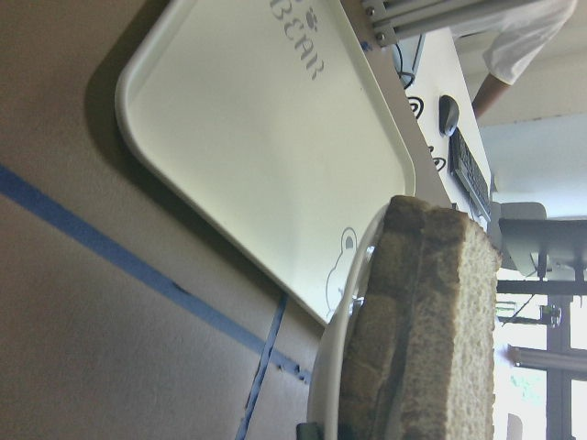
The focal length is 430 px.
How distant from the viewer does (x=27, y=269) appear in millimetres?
179

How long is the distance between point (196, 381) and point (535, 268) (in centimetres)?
114.1

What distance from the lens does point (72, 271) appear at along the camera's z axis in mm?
195

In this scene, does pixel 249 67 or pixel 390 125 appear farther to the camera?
pixel 390 125

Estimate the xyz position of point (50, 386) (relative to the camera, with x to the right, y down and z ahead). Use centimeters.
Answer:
(-10.6, 7.2, 18.6)

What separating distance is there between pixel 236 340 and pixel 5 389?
138 mm

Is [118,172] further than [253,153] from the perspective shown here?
No

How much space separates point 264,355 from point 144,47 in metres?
0.214

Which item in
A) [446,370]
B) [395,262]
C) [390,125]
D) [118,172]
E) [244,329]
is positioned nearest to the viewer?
[446,370]

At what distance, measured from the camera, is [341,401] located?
0.480 ft

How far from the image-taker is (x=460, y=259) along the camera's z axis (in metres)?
0.157

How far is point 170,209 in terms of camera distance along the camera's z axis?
242 millimetres

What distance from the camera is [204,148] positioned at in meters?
0.266

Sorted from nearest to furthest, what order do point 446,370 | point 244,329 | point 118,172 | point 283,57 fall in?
point 446,370, point 118,172, point 244,329, point 283,57

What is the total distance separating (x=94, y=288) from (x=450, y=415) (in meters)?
0.163

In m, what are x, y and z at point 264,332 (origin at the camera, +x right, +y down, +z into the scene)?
(-0.021, 0.080, 0.309)

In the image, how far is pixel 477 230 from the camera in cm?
16.9

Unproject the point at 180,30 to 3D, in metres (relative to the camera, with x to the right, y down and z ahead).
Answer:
(-0.068, -0.114, 0.253)

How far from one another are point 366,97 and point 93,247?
1.158 ft

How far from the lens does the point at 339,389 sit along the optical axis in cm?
14.7

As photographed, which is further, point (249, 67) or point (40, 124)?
point (249, 67)

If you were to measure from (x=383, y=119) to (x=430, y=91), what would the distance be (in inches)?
24.48

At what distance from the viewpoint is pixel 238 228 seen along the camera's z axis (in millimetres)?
288
